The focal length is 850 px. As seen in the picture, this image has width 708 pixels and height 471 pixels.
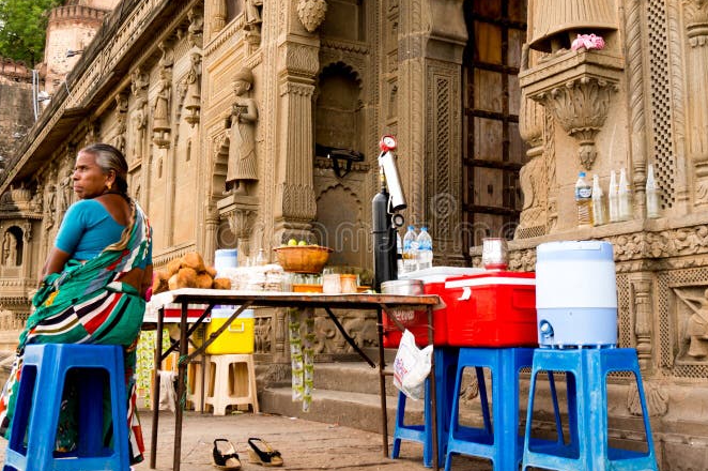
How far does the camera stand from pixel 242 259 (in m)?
10.4

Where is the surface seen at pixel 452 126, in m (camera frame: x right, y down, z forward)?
(1.13, -1.24, 9.61)

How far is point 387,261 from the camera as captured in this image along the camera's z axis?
566 cm

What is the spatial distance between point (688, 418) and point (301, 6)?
21.8 ft

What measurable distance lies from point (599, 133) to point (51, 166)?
24313mm

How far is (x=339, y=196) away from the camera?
1016 centimetres

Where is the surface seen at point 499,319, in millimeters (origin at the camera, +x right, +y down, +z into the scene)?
(773, 444, 4481)

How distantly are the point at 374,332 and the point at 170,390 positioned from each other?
7.59 feet

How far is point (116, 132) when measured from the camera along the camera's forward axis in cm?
1991

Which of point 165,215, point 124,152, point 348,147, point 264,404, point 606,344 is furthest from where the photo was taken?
point 124,152

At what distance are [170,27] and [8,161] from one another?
26.3m

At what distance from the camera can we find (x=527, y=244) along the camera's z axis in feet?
18.6

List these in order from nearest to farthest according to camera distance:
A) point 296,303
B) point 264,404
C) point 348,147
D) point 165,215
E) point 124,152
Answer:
1. point 296,303
2. point 264,404
3. point 348,147
4. point 165,215
5. point 124,152

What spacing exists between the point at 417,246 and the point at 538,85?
132 centimetres

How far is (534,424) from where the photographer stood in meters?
5.25

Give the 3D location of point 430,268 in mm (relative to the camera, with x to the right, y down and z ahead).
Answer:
(485, 207, 5368)

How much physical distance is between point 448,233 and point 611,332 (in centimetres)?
549

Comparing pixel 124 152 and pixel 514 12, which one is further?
pixel 124 152

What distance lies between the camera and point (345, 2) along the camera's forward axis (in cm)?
1035

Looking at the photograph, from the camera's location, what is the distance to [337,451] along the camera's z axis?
225 inches

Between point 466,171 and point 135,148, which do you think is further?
point 135,148

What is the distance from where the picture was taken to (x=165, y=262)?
15.0 meters
